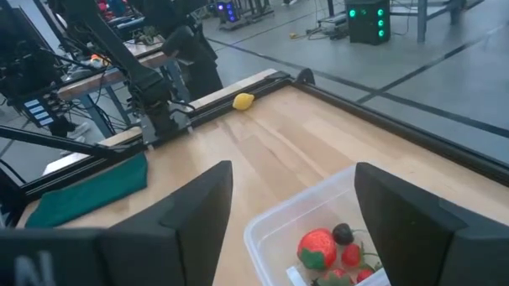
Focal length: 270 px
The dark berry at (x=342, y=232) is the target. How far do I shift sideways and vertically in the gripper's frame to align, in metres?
It's 0.081m to the right and 0.175m down in the gripper's frame.

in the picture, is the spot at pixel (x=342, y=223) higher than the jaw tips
No.

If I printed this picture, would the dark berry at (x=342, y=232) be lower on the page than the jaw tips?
Yes.

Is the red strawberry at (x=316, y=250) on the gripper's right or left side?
Pretty sure it's right.

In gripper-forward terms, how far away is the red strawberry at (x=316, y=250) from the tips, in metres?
Estimated 0.142m.

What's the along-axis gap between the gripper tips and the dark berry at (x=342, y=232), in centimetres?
About 17.6cm.

